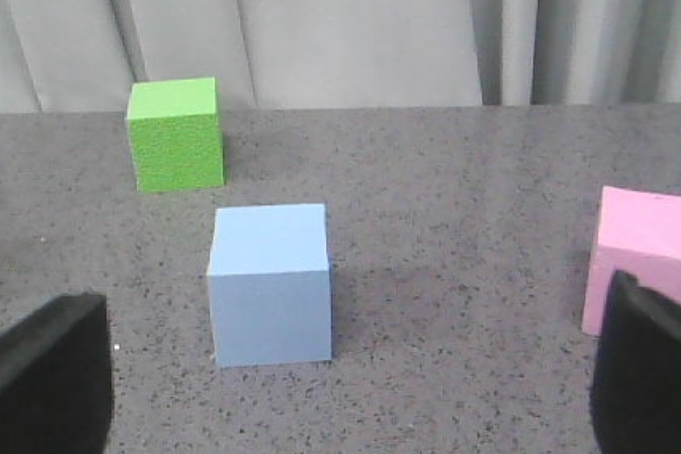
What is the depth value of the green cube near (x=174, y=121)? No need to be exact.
53cm

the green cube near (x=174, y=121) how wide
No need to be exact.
6cm

